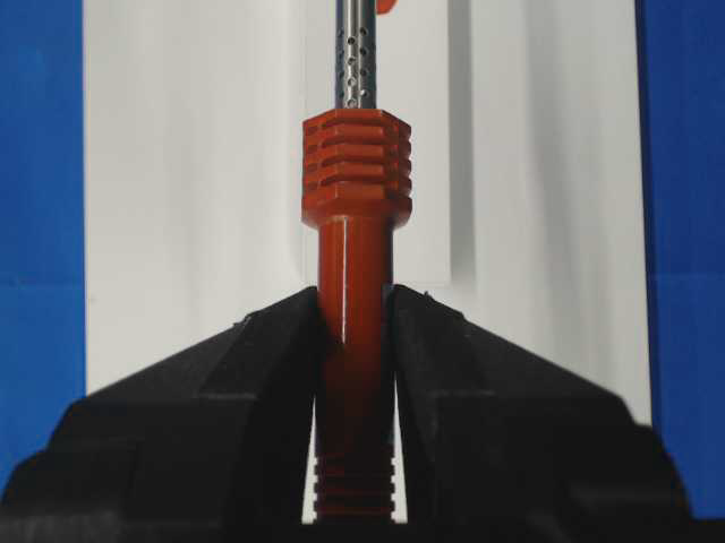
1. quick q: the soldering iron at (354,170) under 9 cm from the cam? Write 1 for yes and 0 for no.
0
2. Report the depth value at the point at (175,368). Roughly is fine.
9 cm.
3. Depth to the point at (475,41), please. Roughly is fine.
30 cm.
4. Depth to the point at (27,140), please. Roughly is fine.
28 cm.
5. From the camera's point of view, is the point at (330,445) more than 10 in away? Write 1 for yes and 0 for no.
0
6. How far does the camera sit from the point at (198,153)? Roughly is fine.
29 cm.
